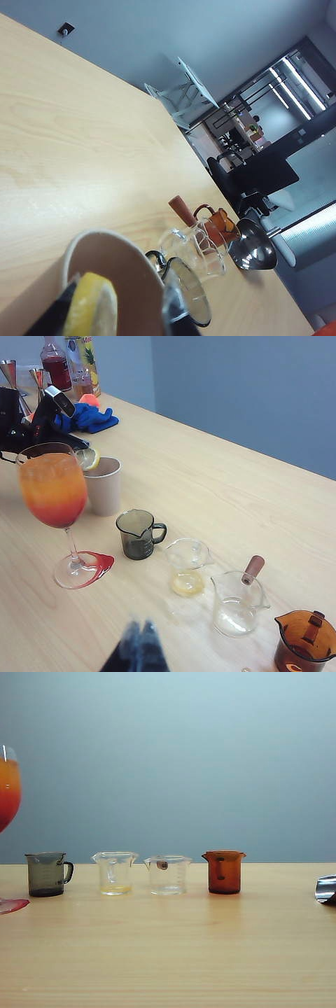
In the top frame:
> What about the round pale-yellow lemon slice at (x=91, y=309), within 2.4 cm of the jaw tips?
Yes.
